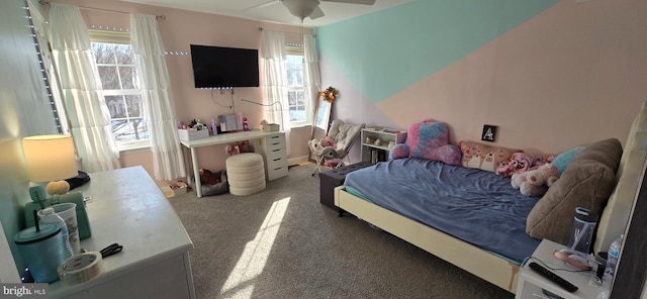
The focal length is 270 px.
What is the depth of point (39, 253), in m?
0.92
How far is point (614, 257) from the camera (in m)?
1.04
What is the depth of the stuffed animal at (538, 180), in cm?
215.4
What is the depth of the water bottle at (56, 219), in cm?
101.0
